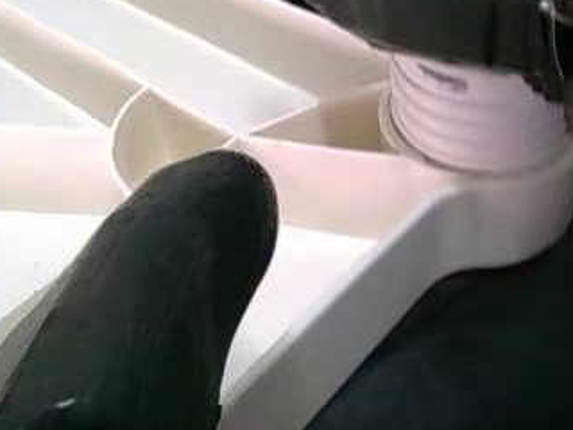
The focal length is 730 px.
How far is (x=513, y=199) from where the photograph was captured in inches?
6.64

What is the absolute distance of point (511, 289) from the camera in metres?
0.184

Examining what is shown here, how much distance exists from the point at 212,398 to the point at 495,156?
10.2cm

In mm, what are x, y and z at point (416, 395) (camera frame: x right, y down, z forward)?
(30, 41, 169)

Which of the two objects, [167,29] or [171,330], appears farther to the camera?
[167,29]

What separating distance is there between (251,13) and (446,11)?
0.113 metres

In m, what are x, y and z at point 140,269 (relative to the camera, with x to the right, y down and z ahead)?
(-0.013, 0.005, 0.071)

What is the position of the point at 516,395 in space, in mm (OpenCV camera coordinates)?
(53, 41, 165)

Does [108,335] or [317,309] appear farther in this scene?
[317,309]

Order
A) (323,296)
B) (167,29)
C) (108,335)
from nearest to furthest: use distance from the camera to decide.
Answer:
(108,335)
(323,296)
(167,29)

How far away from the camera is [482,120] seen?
0.502ft

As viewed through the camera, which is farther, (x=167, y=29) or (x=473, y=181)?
(x=167, y=29)

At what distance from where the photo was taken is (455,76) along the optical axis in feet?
0.489

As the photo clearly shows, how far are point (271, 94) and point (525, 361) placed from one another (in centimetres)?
10.6

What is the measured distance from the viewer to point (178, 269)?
7.4 cm

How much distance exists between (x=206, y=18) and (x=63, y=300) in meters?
0.186

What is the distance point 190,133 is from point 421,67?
75 millimetres

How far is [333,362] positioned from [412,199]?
4.3 centimetres

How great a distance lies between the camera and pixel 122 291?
68mm

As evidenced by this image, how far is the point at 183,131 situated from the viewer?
0.674 feet

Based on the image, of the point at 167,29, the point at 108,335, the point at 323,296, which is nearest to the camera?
the point at 108,335

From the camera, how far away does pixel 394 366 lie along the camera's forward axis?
17.5 centimetres

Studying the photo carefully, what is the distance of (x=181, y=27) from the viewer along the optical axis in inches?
9.76
